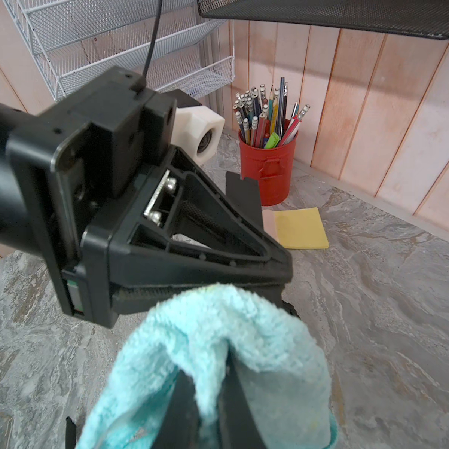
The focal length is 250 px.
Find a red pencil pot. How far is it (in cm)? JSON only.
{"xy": [268, 171], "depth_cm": 41.8}
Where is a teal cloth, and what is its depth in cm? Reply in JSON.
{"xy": [213, 329], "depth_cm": 7.6}
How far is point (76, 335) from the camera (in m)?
0.359
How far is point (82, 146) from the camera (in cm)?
8.2
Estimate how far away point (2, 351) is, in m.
0.358
